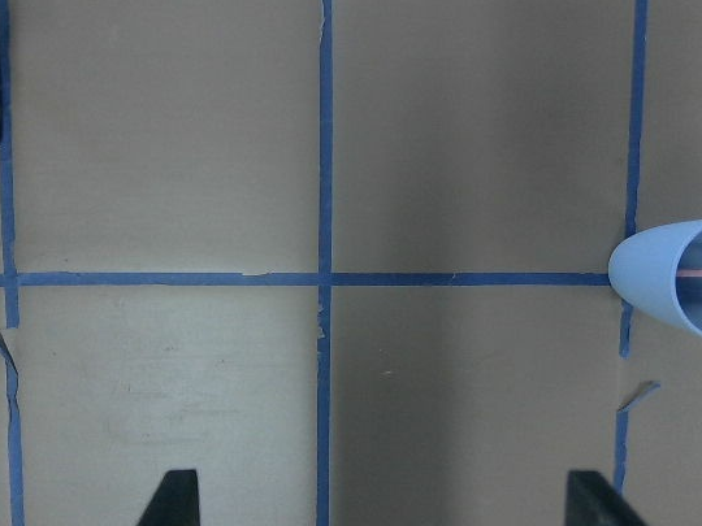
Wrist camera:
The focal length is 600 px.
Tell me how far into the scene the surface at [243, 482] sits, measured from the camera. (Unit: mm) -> 476 mm.
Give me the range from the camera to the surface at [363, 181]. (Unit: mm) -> 463 mm.
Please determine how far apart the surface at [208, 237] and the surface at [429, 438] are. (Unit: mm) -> 236 mm.
